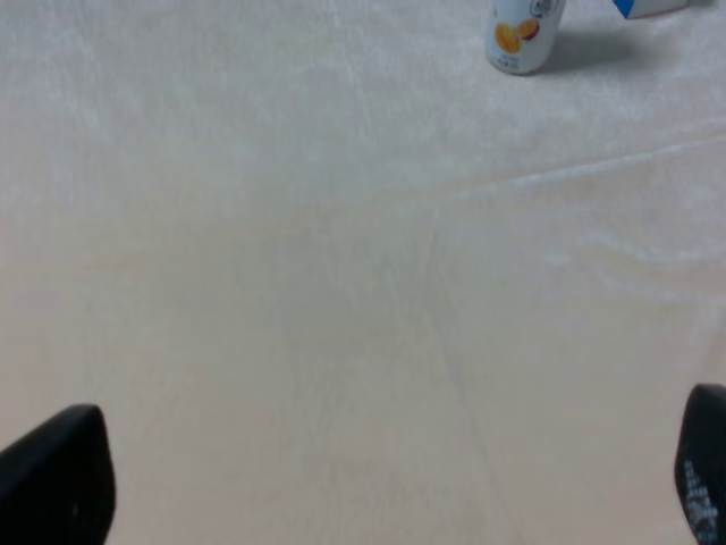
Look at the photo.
### What distance is the bottle @ (523, 25) from the robot's fingertips (inches)? Leave out the unit.
16.6

